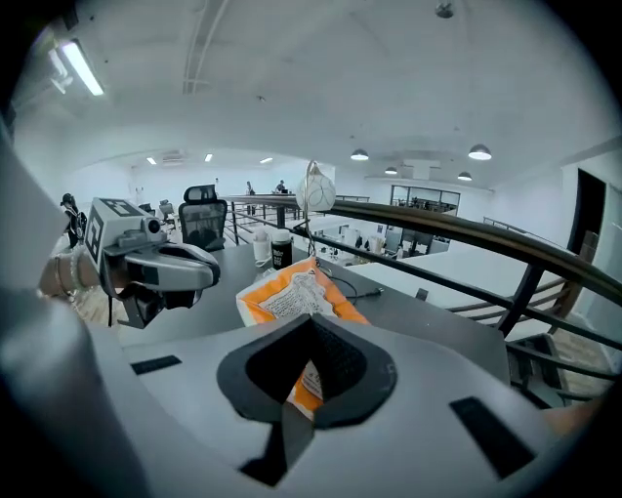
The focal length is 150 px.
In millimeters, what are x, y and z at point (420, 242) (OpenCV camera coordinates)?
(4802, -259, 5620)

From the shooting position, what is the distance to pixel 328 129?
3327 millimetres

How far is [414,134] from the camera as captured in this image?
9.284 ft

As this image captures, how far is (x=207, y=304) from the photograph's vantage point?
385mm

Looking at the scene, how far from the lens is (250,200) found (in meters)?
1.494

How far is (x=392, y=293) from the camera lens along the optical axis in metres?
0.444

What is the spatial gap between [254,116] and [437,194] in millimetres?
6641

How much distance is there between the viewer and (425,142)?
9.771 ft

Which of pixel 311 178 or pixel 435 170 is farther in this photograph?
pixel 435 170

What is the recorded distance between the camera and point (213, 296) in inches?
16.61

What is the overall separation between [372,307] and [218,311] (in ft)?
1.449

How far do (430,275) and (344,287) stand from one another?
34.9cm

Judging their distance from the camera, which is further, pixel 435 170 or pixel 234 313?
pixel 435 170

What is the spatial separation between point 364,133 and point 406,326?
4.764 m

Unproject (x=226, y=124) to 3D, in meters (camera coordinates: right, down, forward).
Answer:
(-1.990, -2.882, 2.535)

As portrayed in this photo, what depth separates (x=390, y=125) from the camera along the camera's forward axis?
278.7 cm

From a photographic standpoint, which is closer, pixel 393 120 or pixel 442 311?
pixel 442 311

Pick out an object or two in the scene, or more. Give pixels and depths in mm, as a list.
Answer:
- pack [298,291]: 125 mm
